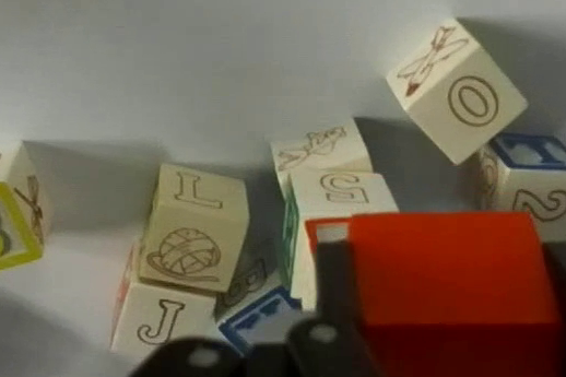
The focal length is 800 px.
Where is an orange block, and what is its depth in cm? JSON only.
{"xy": [457, 303], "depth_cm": 15.1}
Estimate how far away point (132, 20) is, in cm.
26.0
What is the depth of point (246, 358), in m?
0.128
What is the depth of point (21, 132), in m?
0.275
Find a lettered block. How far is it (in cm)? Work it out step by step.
Pixel: (461, 101)
Opposite edges: (417, 50), (494, 135)
Apparent size = sqrt((494 - 417)^2 + (135 - 50)^2) = 115 px
Physical size ≈ 3.8 cm
Depth = focal length * physical size / apparent size = 800 * 3.8 / 115 = 26.4 cm
